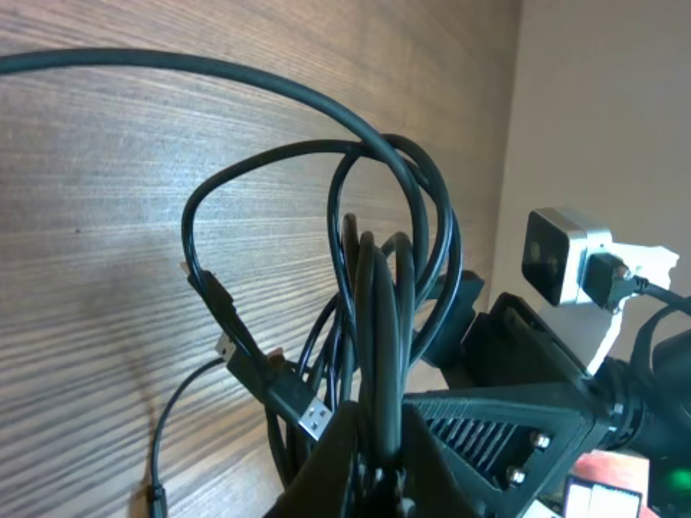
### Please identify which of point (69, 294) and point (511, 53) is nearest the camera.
point (69, 294)

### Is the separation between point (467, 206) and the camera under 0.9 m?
yes

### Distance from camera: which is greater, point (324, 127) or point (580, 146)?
point (580, 146)

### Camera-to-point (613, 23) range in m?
0.778

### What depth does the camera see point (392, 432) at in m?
0.079

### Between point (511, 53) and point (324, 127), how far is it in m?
0.605

